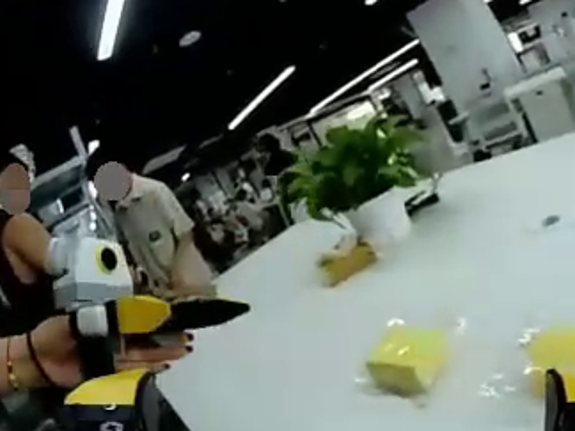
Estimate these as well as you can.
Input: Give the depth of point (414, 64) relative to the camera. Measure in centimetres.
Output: 528.7
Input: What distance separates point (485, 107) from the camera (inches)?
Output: 125.4
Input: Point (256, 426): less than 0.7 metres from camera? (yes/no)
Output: Yes.
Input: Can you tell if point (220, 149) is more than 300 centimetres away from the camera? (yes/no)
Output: Yes.
